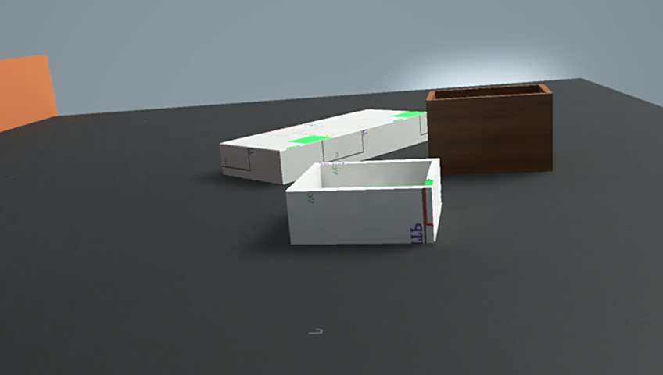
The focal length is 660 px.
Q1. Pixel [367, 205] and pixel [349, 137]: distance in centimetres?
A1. 20.2

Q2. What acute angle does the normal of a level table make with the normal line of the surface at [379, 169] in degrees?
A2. 90

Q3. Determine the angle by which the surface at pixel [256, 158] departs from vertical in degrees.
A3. 0

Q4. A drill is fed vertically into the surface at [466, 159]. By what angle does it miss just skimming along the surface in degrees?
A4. 0

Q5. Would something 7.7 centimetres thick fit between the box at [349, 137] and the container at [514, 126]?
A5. nope

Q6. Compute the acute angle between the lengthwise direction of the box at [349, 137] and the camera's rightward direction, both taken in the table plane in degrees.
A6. 45

